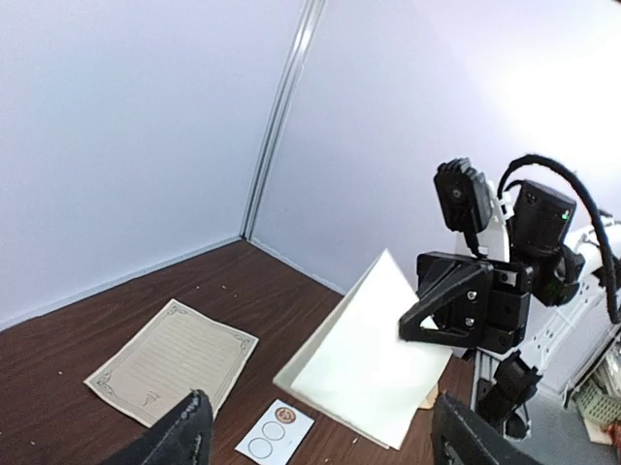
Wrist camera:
<question>What depth would a depth sensor at the camera report for the surface at (429,329), in cm?</question>
<answer>20.9</answer>
<question>What depth would a depth sensor at the camera report for the surface at (375,242), in cm?</question>
<answer>80.3</answer>
<question>What depth would a depth sensor at the camera report for the surface at (85,53), in cm?</question>
<answer>34.3</answer>
<question>What depth would a depth sensor at the camera report for the surface at (451,411), in cm?</question>
<answer>7.8</answer>
<question>What depth would a depth sensor at the camera report for the surface at (400,149), in cm?</question>
<answer>72.2</answer>
<question>What depth would a depth sensor at the camera report for the surface at (81,345), in cm?</question>
<answer>40.6</answer>
<question>What is the depth value of the surface at (109,437), in cm?</question>
<answer>30.4</answer>
